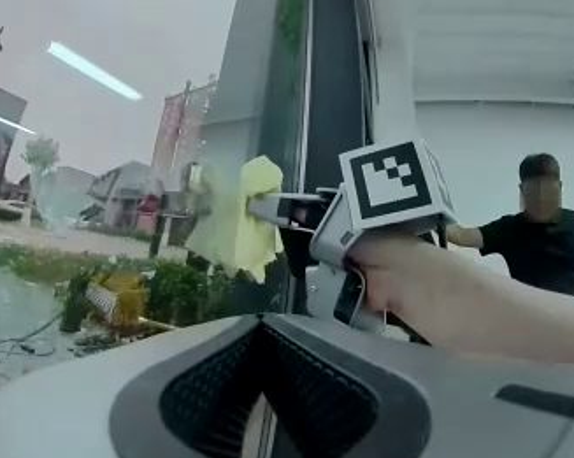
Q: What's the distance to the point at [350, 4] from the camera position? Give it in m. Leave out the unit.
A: 0.572
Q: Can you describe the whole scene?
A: An arm reaches in from the right with a gripper carrying a black-and-white marker cube, and the gripper holds a yellow cloth at a large window. Plants, a tree and buildings can be seen through the glass, along with reflected ceiling lights. A person in a dark shirt is in the white room at the right, and dark ribbed gripper jaws are at the bottom.
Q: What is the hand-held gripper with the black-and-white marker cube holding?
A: It is holding a crumpled yellow cloth against the glass.
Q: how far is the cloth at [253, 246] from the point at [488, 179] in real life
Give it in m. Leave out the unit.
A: 2.706
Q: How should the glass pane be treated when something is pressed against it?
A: Gently, with light, even pressure
